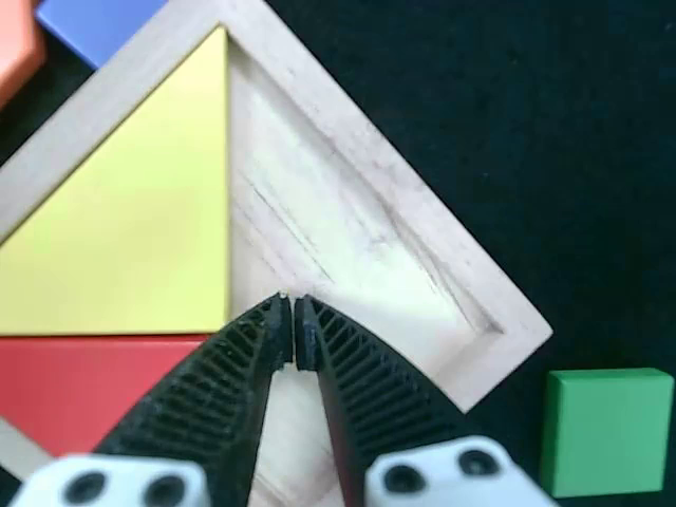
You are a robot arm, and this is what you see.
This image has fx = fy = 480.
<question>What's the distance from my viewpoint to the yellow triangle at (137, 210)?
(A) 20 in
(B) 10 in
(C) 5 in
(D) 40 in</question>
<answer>C</answer>
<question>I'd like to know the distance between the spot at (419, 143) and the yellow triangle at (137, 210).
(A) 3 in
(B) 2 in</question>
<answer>A</answer>
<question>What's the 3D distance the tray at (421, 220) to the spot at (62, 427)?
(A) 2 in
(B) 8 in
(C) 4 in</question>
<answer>C</answer>
